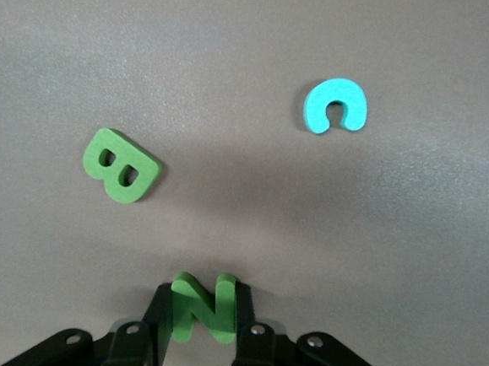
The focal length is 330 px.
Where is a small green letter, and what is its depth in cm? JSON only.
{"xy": [109, 144], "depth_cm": 13.9}
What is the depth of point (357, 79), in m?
0.138
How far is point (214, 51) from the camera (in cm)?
13.8
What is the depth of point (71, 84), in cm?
14.2
